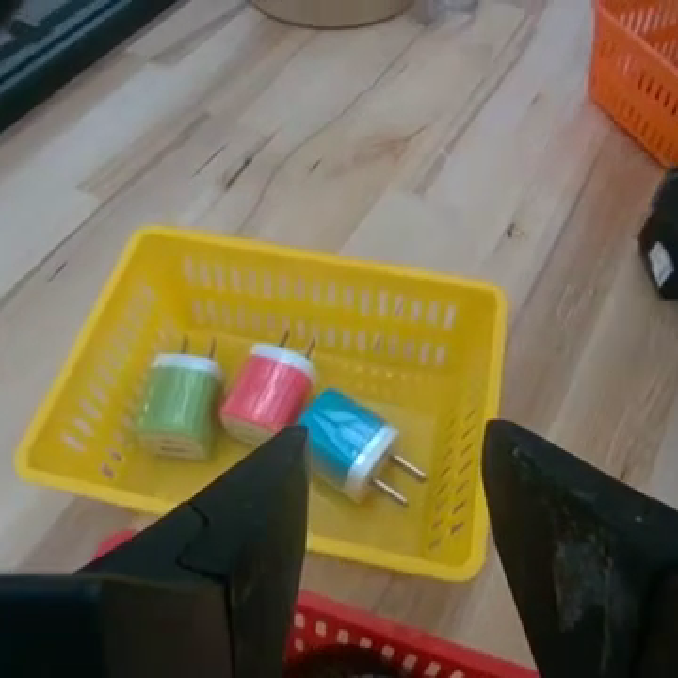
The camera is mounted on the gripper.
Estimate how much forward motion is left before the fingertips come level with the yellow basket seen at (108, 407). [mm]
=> 114 millimetres
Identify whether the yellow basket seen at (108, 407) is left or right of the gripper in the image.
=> left
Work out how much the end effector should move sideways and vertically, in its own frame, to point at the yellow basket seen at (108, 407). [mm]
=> left 102 millimetres, down 47 millimetres
